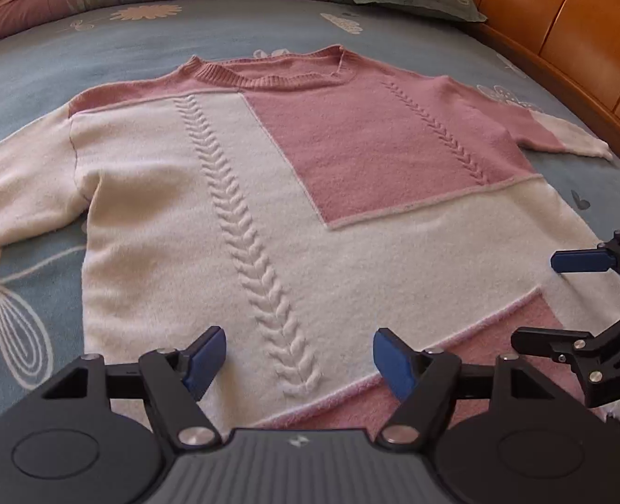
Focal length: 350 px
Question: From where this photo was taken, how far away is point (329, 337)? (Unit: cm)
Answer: 17.1

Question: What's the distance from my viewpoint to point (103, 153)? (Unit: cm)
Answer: 22.1

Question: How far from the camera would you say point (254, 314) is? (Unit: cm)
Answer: 17.3

